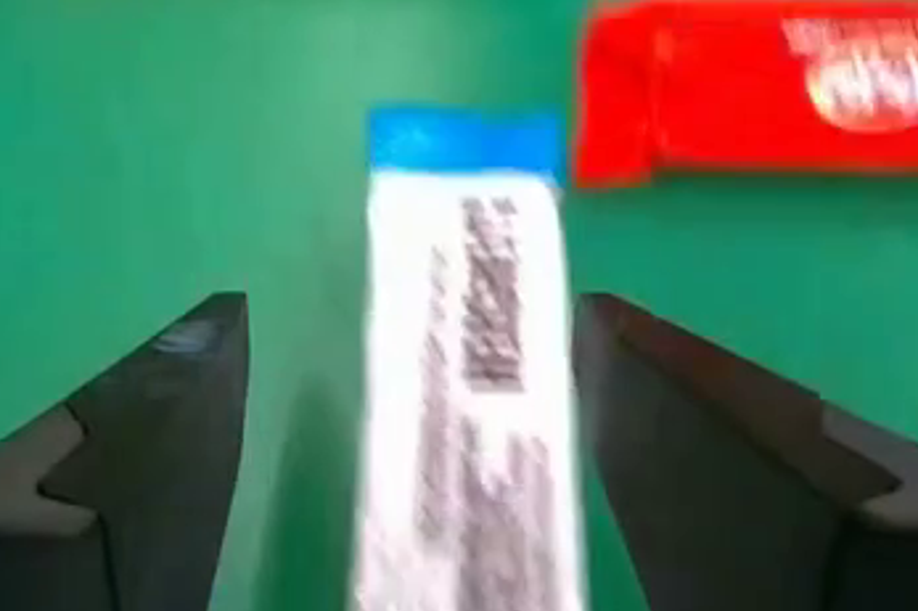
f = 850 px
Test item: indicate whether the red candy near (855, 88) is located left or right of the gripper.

My answer: right.

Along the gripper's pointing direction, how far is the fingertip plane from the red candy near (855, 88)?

The red candy near (855, 88) is 41 mm ahead.

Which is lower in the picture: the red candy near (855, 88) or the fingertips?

In the picture, the fingertips appear lower than the red candy near (855, 88).

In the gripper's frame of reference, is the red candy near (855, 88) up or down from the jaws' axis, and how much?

A correction of 23 mm up.

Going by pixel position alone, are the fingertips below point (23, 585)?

No.

